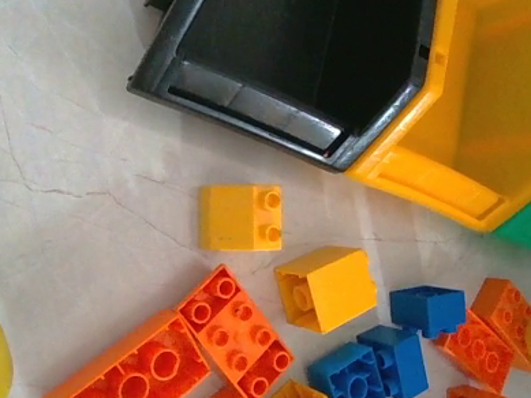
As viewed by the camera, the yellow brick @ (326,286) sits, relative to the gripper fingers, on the right.
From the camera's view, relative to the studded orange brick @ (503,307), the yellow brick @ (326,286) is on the left.
